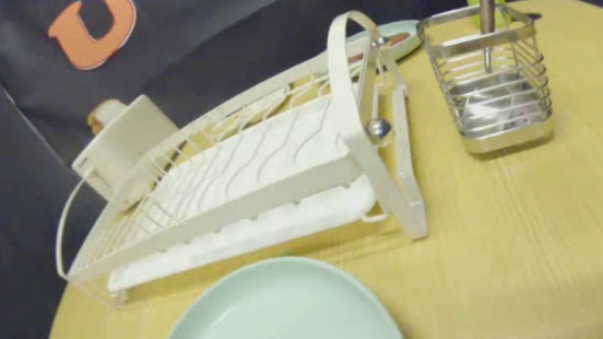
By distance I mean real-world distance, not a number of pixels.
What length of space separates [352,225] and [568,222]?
0.15 m

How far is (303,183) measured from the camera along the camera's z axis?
194 millimetres

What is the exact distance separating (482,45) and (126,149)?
61.4 centimetres

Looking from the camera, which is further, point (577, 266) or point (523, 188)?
point (523, 188)

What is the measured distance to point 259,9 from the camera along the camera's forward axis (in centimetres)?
74.4

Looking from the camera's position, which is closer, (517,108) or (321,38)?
(517,108)

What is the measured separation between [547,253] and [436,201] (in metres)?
0.09

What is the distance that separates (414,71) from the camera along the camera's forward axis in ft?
1.47

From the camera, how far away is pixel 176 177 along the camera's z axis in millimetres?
558

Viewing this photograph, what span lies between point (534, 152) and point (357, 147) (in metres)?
0.15

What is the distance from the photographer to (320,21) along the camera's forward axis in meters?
0.74

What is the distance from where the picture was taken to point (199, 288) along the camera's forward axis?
1.010ft

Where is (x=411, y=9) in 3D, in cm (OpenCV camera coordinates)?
(20.2, -42.0, 68.2)

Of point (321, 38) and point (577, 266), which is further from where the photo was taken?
point (321, 38)

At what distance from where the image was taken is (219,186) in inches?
16.82

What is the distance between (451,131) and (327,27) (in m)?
0.57

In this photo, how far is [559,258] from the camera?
0.14 m

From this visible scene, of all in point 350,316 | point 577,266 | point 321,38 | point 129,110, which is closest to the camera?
point 577,266

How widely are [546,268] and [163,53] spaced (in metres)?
0.96

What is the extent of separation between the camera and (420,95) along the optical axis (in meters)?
0.38

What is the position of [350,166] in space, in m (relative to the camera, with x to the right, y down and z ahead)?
(0.025, -0.002, 0.181)

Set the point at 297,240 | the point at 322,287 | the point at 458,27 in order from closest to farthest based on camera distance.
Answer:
the point at 322,287 → the point at 297,240 → the point at 458,27

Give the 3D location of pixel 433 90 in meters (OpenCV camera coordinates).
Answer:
(0.142, -0.109, 0.375)
